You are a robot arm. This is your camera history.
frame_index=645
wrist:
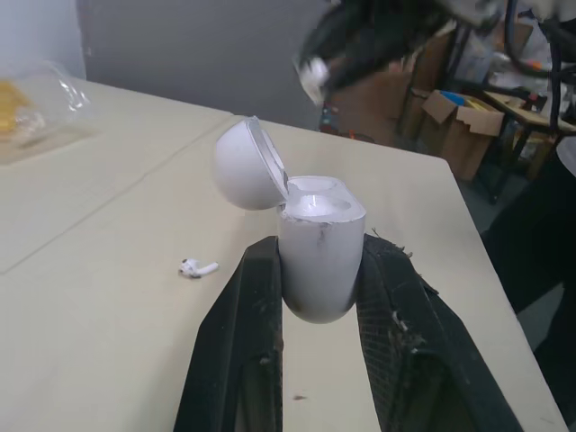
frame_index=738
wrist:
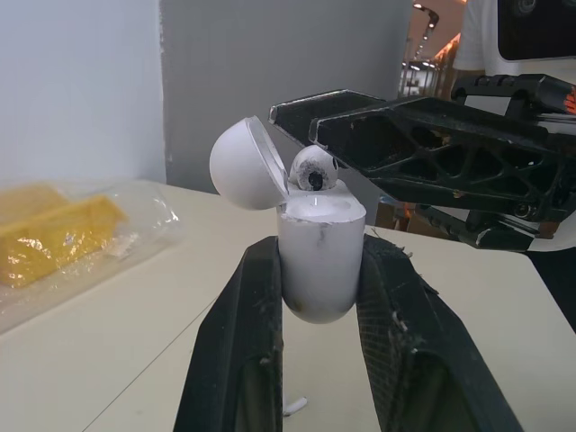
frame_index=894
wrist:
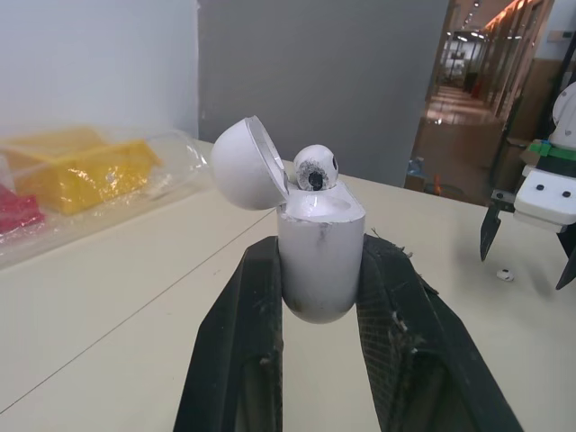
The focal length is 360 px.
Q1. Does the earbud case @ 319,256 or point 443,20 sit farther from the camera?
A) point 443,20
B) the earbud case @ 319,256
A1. A

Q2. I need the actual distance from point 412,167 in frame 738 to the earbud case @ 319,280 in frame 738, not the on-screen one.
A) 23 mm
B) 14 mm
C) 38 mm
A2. C

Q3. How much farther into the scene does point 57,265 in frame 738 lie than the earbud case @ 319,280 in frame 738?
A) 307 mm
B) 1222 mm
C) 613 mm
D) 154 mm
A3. A

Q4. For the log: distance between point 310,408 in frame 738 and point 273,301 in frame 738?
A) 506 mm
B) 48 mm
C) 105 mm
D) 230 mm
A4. D

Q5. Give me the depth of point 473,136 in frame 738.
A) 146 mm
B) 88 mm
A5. B

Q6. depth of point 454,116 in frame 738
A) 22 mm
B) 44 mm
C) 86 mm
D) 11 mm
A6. C

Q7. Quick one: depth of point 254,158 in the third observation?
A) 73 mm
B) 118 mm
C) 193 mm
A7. A

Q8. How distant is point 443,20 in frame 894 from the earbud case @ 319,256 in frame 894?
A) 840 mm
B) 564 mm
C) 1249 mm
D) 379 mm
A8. A

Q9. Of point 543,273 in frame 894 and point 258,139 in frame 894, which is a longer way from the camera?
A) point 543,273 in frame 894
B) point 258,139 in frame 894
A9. A

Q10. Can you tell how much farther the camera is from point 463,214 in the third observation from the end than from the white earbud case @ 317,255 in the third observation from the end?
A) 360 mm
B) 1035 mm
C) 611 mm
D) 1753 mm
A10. A

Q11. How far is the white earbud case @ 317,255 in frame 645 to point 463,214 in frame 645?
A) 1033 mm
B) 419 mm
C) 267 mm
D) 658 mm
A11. B

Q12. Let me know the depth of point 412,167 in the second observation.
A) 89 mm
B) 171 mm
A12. A

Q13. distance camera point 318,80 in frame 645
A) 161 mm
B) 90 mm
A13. A

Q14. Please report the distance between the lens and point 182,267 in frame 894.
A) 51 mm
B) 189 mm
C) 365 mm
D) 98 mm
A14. C

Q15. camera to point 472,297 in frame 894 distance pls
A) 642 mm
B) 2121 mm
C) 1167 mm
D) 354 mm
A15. D

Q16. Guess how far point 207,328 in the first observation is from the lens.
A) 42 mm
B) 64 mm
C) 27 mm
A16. B

